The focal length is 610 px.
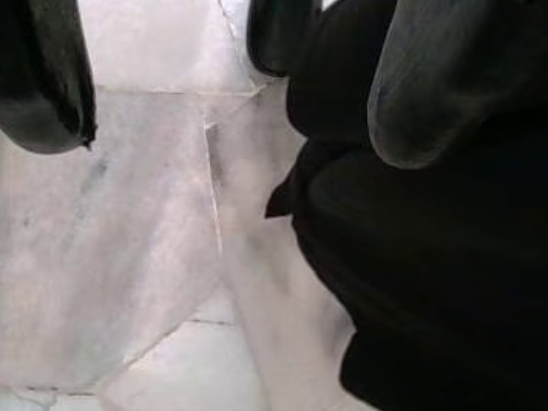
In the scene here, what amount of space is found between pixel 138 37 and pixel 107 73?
0.157ft

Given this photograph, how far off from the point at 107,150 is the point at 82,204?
62mm

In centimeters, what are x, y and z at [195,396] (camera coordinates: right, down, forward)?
(-8.6, 20.5, 65.8)

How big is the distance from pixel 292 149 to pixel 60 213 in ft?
0.823

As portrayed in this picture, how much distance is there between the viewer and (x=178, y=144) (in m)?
0.631

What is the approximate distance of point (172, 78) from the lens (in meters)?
0.621

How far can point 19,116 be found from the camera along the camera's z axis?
0.075m

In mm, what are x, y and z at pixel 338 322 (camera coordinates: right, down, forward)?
(67, 124, 665)

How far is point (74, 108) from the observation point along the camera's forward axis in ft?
0.270

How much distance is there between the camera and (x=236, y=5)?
2.023ft

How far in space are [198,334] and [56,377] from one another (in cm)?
15.6

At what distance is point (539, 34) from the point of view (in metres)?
0.065

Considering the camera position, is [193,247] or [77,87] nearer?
[77,87]

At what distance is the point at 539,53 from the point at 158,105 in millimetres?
582

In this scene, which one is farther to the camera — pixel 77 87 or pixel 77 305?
pixel 77 305

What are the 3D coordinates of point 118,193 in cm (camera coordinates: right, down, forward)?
(-16.4, -1.2, 63.2)

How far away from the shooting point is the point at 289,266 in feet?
2.149

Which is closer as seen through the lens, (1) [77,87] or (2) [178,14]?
(1) [77,87]

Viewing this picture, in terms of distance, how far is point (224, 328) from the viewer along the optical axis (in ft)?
2.151

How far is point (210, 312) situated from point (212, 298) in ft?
0.050

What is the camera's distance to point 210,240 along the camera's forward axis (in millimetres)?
646
